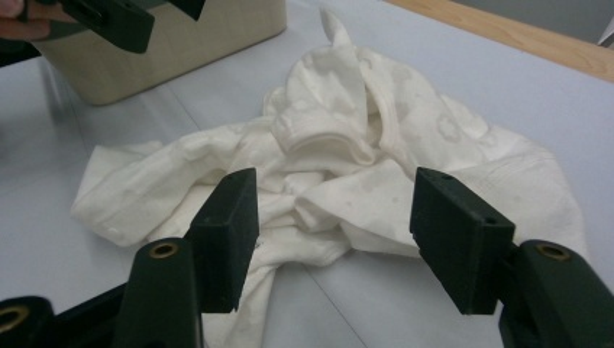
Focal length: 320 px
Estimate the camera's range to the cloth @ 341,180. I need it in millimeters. 192mm
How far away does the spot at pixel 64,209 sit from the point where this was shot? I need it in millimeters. 235mm
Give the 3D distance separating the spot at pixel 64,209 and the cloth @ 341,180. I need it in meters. 0.209m
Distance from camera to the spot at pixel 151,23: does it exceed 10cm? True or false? true
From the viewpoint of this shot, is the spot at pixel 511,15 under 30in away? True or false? false
